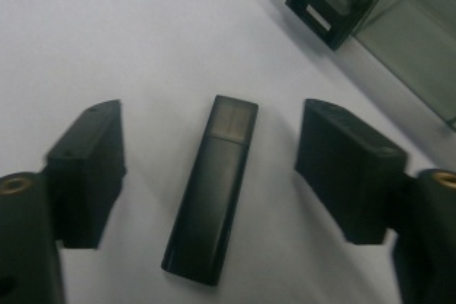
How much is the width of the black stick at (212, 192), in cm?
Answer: I'd estimate 1.6 cm.
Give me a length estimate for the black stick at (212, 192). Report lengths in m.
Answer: It's about 0.060 m long.
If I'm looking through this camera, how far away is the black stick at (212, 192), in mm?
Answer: Looks like 102 mm.
